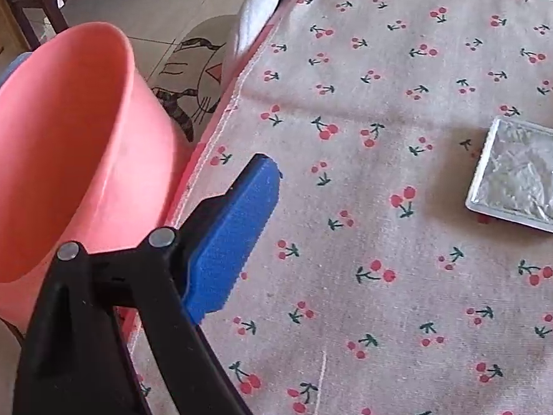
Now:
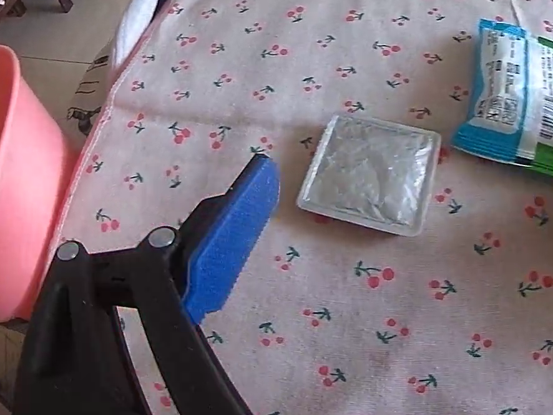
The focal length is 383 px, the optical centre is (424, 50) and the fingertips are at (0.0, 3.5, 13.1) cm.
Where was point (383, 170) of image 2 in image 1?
[546, 174]
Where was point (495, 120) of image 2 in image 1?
out of view
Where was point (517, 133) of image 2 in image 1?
out of view
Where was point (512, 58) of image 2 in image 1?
out of view
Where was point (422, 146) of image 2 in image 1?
out of view
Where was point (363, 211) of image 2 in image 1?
[529, 212]
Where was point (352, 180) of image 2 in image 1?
[518, 183]
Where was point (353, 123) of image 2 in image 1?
[514, 127]
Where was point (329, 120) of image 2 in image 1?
[491, 123]
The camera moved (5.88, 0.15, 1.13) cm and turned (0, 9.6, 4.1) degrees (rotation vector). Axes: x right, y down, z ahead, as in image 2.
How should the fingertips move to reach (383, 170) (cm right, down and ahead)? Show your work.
In image 1: (546, 174)
Lens distortion: too large to triangulate
Depth ~ 19.1 cm
Right of the camera ~ -2.1 cm
Down from the camera ~ 6.2 cm
Offset = (right, down, depth) - fingertips = (-2.1, 6.2, 19.1) - (0.0, 3.5, 13.1) = (-2.1, 2.7, 6.0) cm
Between the fingers? no
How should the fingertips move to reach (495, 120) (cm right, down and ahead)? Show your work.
In image 1: out of view, so can't triangulate
Depth ~ 20.5 cm
Right of the camera ~ 3.9 cm
Down from the camera ~ 3.9 cm
Offset = (right, down, depth) - fingertips = (3.9, 3.9, 20.5) - (0.0, 3.5, 13.1) = (3.9, 0.4, 7.4) cm
Between the fingers? no
